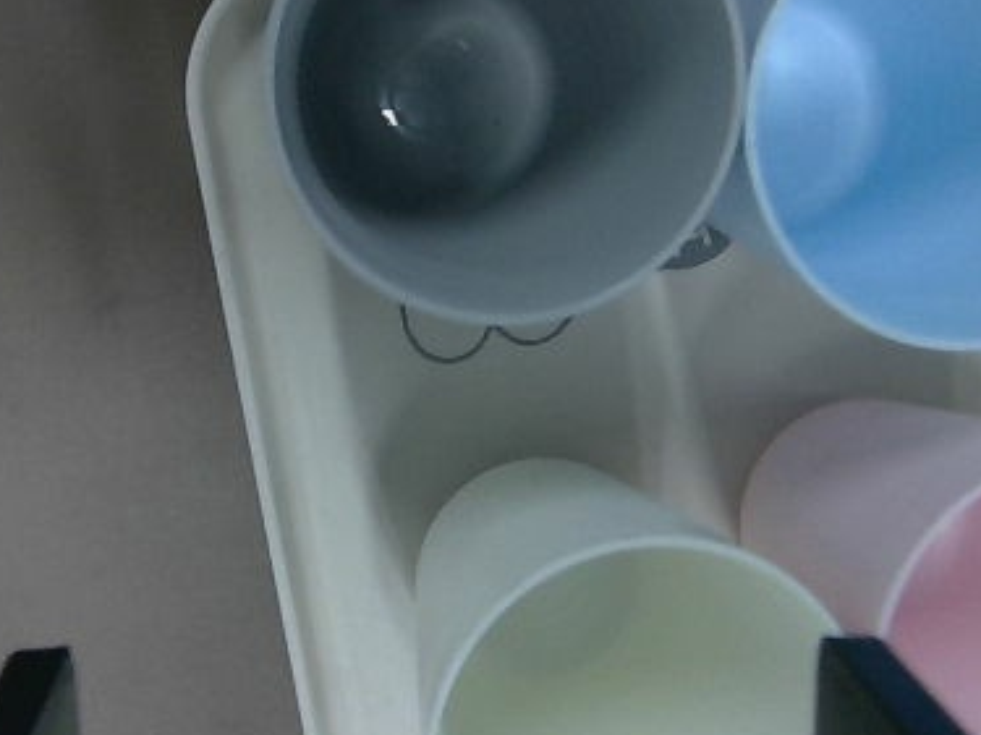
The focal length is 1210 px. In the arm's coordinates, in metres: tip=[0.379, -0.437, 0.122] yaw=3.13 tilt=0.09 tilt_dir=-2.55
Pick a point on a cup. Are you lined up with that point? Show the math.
Cup: at (613, 660)
Going straight down, the gripper lands at: (365, 456)
Offset right in the picture: about 0.049 m
Offset up in the picture: about -0.039 m
Picture right, in the arm's axes = (cos(yaw), sin(yaw)) = (cos(3.13), sin(3.13)) = (-1.000, 0.012)
Picture up, in the arm's axes = (-sin(yaw), cos(yaw)) = (-0.012, -1.000)
Move = offset right * picture right + offset up * picture up = 0.049 * (-1.000, 0.012) + (-0.039) * (-0.012, -1.000) = (-0.049, 0.040) m
New position = tip + move = (0.379, -0.437) + (-0.049, 0.040) = (0.330, -0.397) m
Length of the move = sqrt((-0.049)^2 + 0.040^2) = 0.063 m
Lined up (within 0.02 m)? 0.063 >= 0.02, so no
